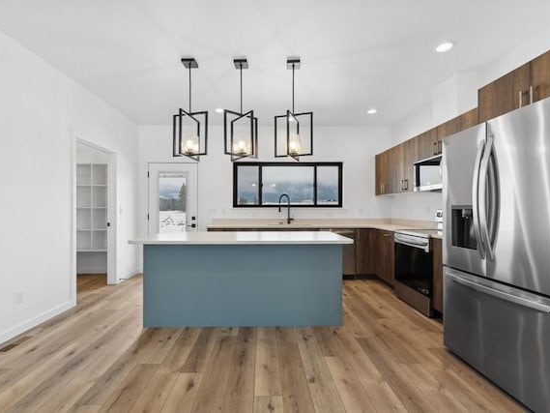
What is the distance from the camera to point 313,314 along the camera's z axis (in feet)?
10.6

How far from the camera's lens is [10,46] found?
2.87 m

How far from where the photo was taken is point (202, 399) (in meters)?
1.97

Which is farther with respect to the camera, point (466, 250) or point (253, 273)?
point (253, 273)

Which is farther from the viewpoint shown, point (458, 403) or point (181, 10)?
point (181, 10)

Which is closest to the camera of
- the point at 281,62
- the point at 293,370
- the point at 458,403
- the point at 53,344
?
the point at 458,403

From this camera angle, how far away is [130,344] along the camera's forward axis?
9.08 feet

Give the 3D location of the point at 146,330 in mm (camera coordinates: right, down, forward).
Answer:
(-1205, 1158, 3113)

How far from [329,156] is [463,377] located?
13.9 ft

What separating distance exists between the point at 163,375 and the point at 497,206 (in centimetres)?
239

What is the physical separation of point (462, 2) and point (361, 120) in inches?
126

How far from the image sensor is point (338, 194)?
596cm

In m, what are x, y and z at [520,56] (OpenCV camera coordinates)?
(2.18, -1.33, 3.03)

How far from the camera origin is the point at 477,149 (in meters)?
2.23

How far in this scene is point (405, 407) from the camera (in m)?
1.92

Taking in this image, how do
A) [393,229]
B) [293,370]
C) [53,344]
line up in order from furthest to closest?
[393,229], [53,344], [293,370]

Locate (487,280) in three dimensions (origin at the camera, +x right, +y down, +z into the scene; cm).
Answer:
(136, 47, 217)

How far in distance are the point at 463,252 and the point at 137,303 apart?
3.48 m

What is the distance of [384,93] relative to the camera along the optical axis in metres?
4.29

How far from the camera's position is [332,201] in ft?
19.5

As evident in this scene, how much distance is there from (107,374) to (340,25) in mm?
3100

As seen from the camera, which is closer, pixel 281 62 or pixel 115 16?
pixel 115 16

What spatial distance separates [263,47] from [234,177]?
307cm
